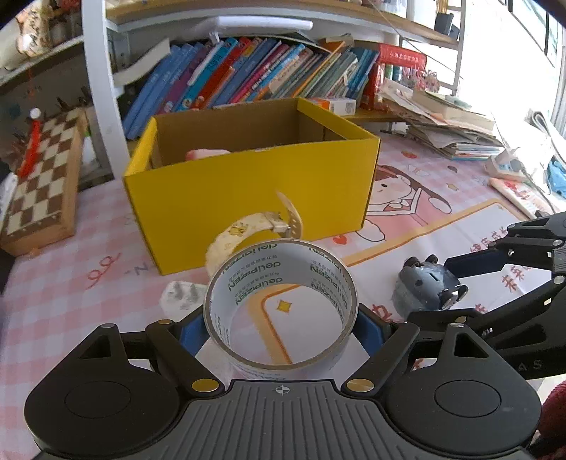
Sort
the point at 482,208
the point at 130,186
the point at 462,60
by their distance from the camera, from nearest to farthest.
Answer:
the point at 130,186
the point at 482,208
the point at 462,60

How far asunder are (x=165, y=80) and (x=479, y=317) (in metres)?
0.593

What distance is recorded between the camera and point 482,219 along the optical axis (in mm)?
342

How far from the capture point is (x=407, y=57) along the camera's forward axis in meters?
0.590

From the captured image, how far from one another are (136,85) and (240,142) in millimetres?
288

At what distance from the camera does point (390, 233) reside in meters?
0.310

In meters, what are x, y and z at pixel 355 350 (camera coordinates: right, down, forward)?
(0.059, 0.088, 0.199)

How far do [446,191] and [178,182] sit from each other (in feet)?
1.409

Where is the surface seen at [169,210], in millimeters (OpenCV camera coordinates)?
(-97, -29, 209)

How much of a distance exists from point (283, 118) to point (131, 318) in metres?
0.355

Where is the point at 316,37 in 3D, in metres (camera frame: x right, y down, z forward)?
(0.091, -0.587, 0.576)

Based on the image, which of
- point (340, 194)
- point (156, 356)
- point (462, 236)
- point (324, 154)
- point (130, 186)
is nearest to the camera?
point (156, 356)

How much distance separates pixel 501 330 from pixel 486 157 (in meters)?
0.667

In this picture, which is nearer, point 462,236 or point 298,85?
point 462,236

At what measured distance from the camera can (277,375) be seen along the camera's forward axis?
0.106 m

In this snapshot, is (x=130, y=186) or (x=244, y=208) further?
(x=244, y=208)

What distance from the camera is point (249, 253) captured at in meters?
0.154

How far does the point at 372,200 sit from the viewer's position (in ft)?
1.196

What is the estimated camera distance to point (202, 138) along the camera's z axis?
14.56 inches

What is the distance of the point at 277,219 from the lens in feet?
0.702

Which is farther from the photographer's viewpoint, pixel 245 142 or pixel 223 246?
pixel 245 142

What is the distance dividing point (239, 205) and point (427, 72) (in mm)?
803

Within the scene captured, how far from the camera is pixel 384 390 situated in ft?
0.193
